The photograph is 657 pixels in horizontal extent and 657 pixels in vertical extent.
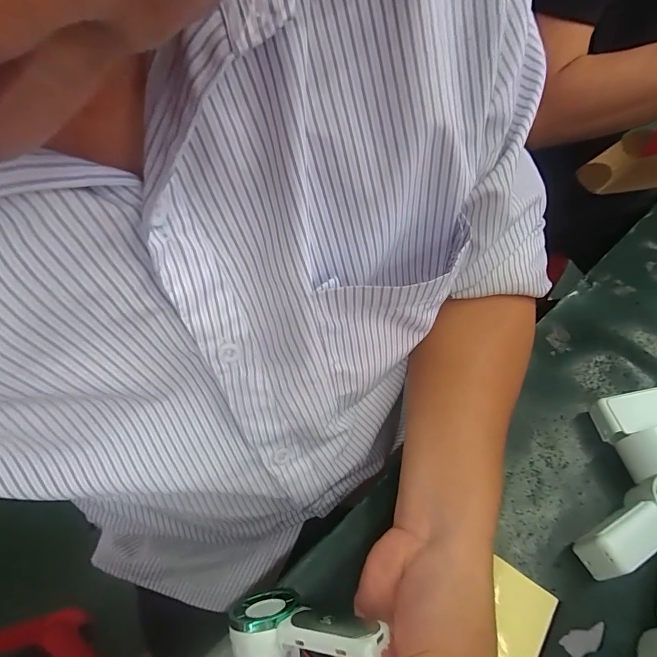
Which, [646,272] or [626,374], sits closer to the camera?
[626,374]

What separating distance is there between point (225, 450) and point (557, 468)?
0.810 ft

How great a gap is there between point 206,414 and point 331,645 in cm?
13.7

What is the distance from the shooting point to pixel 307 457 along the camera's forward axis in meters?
0.261

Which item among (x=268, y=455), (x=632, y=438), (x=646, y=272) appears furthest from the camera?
(x=646, y=272)

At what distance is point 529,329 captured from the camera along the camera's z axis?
0.285 meters

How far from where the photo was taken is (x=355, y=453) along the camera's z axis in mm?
285

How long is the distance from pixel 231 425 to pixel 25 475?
101 millimetres

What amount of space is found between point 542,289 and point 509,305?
0.029 metres

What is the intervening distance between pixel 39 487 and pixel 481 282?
288 mm

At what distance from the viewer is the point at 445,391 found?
258 millimetres

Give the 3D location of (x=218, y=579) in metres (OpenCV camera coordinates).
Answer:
(-0.106, 0.245, 0.360)

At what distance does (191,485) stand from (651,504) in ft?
0.986

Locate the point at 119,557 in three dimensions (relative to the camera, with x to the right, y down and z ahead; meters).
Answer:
(-0.202, 0.226, 0.373)

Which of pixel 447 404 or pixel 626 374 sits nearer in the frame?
pixel 447 404

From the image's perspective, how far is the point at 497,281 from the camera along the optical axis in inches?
10.81

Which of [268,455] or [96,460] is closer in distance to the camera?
[96,460]

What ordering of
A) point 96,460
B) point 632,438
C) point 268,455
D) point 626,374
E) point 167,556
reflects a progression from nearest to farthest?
point 96,460 < point 268,455 < point 632,438 < point 626,374 < point 167,556

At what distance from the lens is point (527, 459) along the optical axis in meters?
0.284

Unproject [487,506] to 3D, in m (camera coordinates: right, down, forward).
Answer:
(0.089, 0.102, 0.202)

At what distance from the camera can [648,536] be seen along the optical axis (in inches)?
8.62

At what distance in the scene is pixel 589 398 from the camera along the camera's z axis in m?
0.314

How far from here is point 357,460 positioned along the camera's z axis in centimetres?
28.7
